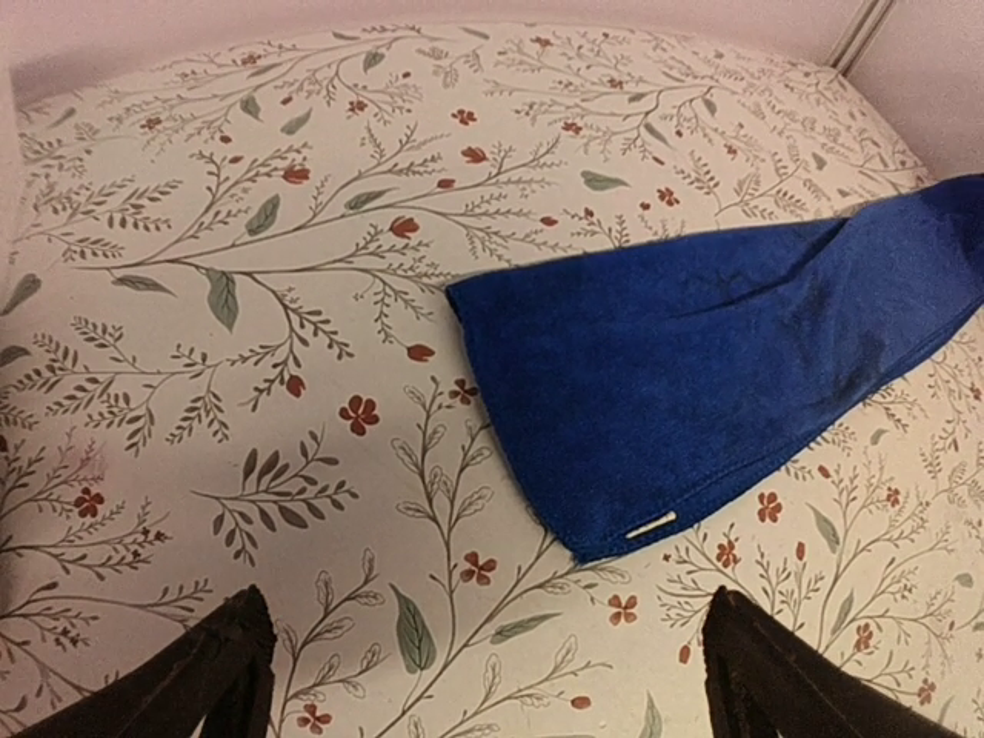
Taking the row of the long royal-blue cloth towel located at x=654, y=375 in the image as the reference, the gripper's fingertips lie below it.
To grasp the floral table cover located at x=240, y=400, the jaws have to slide left.
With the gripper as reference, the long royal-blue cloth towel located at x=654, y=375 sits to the right.
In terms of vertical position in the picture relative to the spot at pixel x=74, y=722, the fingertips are further up.
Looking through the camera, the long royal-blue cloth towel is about 24.0 cm away.
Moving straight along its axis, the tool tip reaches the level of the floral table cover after 11.7 cm.
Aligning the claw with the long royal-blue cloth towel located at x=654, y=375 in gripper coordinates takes 7.8 cm right and 2.2 cm down.
